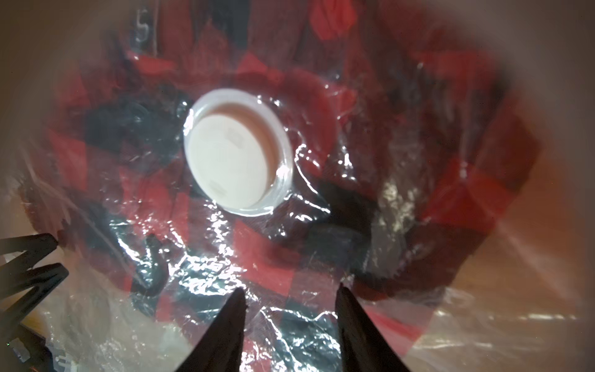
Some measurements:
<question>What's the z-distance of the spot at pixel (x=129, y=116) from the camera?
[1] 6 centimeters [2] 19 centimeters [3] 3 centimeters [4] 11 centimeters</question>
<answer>4</answer>
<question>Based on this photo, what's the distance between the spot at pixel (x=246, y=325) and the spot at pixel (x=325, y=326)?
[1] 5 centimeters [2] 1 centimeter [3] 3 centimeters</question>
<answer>1</answer>
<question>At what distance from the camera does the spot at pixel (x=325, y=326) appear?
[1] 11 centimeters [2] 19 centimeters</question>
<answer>1</answer>
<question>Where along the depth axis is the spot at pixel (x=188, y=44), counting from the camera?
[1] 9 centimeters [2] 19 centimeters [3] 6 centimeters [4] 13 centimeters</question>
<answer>1</answer>
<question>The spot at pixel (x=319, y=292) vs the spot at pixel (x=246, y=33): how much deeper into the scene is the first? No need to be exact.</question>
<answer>3 centimeters</answer>
